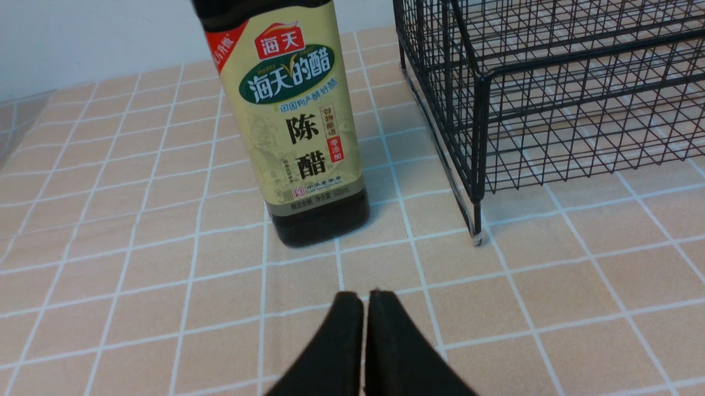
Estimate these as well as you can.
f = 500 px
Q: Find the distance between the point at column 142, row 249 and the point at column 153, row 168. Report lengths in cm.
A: Straight line: 9.8 cm.
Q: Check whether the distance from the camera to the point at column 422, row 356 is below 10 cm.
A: yes
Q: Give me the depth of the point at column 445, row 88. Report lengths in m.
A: 0.301 m.
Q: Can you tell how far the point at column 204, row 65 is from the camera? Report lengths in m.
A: The point at column 204, row 65 sits about 0.552 m away.
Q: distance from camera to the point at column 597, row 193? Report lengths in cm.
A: I'd estimate 32.3 cm.
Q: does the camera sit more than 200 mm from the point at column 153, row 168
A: yes
